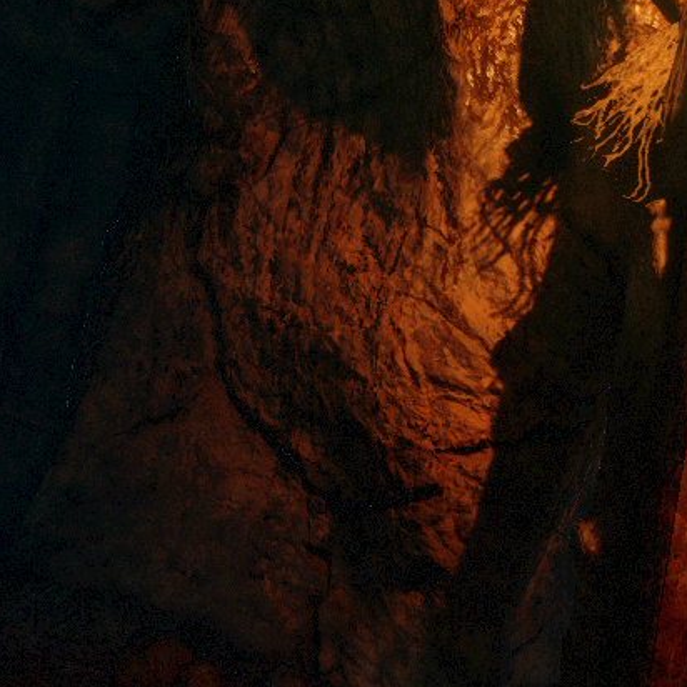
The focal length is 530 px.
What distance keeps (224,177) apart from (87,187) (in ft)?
6.78

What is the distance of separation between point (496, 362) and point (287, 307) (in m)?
1.48

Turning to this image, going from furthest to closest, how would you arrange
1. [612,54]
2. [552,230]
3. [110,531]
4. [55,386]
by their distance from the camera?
[55,386] > [110,531] > [552,230] > [612,54]

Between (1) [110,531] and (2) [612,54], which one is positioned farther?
(1) [110,531]

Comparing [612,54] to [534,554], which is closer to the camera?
[612,54]

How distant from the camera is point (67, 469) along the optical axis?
4.02 meters

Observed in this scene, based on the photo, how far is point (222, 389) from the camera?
159 inches

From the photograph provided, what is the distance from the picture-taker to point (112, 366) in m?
4.31

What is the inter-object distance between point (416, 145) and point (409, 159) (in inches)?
3.4

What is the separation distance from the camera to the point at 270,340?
378 centimetres

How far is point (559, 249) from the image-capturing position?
296 cm

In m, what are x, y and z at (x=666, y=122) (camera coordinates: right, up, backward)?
(1.39, 0.95, -2.43)

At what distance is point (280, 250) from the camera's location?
150 inches

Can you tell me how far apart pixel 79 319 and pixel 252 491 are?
8.25 ft

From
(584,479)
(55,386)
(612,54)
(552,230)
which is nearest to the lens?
(612,54)

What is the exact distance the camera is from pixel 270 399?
12.5ft

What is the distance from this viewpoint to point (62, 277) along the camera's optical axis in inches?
197

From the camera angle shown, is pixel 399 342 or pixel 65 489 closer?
pixel 399 342

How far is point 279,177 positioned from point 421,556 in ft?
9.05

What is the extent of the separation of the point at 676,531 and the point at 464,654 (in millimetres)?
1693

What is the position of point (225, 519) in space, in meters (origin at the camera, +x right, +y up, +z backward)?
(-0.86, -1.29, -3.79)

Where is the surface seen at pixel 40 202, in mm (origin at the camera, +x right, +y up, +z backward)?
(-2820, 1301, -4900)

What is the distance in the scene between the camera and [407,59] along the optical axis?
3411 mm
